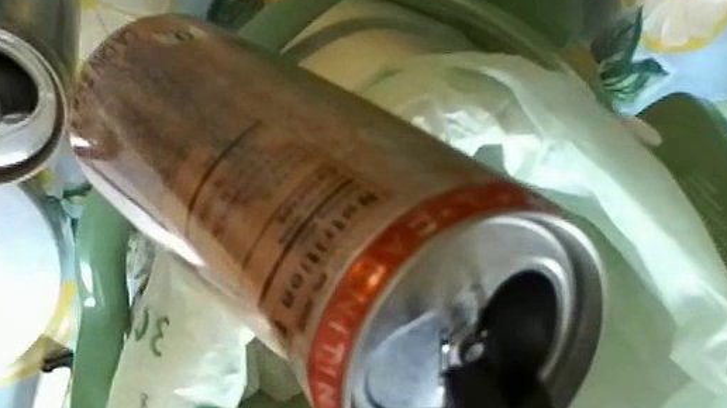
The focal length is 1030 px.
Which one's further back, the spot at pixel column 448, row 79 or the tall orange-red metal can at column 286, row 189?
spot at pixel column 448, row 79

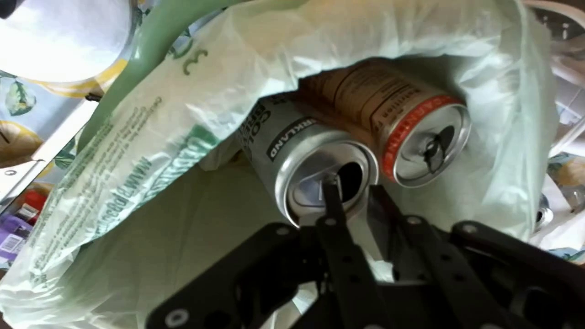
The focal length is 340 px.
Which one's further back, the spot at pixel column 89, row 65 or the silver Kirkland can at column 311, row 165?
spot at pixel column 89, row 65

